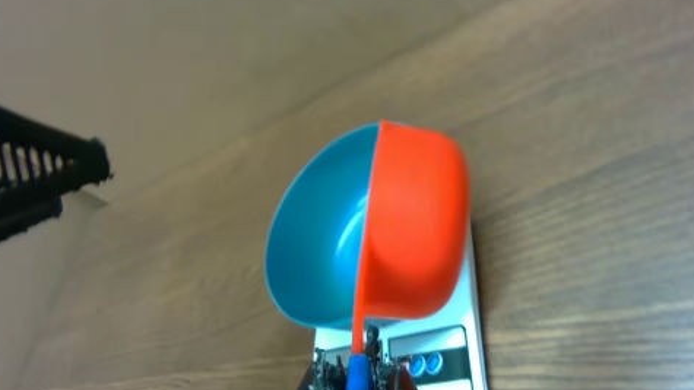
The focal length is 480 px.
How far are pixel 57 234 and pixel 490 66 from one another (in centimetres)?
88.1

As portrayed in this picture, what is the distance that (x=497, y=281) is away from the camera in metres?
0.36

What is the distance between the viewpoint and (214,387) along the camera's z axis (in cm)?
51.1

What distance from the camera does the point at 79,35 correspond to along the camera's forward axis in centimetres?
64.7

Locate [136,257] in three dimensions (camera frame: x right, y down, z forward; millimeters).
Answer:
(-345, 104, 793)

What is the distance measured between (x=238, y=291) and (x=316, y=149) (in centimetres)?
20.0

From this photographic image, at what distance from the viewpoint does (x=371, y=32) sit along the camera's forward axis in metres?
0.59

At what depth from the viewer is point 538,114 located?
0.42m

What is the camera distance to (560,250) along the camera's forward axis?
1.127ft

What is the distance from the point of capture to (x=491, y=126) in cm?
44.8

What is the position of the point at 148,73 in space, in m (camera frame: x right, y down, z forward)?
(-0.278, -0.170, 0.686)

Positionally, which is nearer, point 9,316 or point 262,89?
point 262,89

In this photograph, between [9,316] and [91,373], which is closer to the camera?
[91,373]

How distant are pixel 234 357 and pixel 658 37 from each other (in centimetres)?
50.7

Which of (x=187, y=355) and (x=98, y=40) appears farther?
(x=98, y=40)

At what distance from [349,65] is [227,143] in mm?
266

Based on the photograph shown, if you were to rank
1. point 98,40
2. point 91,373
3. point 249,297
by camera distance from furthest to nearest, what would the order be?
point 91,373
point 98,40
point 249,297

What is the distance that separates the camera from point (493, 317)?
35.1cm

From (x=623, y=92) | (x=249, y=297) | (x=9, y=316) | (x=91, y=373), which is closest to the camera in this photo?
(x=623, y=92)

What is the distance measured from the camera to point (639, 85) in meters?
0.37

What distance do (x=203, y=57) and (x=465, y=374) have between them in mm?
528

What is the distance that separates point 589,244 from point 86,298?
2.681 feet

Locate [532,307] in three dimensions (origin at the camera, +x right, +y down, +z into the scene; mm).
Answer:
(135, 82, 335)
